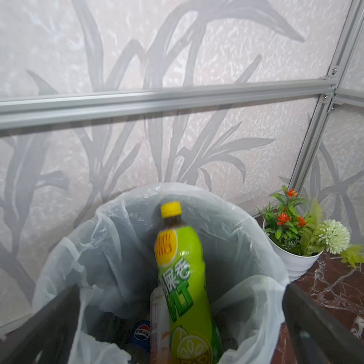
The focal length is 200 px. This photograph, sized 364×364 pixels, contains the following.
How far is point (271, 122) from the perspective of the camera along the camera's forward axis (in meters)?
0.552

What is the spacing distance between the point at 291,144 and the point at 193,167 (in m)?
0.361

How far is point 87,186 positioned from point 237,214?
27.6 cm

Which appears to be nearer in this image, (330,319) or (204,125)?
(330,319)

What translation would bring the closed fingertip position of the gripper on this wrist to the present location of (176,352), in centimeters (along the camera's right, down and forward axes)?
(-0.4, 12.2, 12.8)

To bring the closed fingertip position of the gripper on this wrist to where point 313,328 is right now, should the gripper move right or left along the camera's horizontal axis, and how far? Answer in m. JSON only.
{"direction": "right", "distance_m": 0.048}

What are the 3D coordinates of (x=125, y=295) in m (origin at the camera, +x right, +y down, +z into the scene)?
(-0.089, 0.168, 0.322)

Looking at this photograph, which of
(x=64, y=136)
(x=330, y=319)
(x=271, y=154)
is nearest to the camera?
(x=330, y=319)

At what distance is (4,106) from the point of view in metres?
0.246

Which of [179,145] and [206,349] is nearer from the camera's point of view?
[206,349]

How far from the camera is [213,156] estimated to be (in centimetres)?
50.6

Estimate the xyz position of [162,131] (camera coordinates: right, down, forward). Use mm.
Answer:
(-39, -94, 407)

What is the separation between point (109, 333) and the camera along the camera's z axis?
297 mm

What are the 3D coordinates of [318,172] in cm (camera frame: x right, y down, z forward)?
(44.5, -2.9, 66.9)

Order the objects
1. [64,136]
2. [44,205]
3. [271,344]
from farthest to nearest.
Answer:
[44,205] > [64,136] > [271,344]

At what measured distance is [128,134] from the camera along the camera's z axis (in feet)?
1.229

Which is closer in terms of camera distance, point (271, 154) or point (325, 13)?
point (325, 13)

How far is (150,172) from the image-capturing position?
0.436 metres

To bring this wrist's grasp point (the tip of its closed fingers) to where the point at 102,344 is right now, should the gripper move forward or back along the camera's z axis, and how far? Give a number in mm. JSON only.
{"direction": "forward", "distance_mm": 76}

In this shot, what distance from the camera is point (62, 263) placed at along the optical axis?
8.57 inches

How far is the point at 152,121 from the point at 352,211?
63.7 cm

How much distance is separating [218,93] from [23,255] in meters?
0.474

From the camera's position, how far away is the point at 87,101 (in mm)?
286

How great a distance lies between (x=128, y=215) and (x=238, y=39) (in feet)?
1.214

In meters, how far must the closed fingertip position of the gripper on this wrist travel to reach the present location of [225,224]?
0.201

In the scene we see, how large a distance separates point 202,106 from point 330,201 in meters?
0.543

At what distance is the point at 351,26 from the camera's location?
0.500m
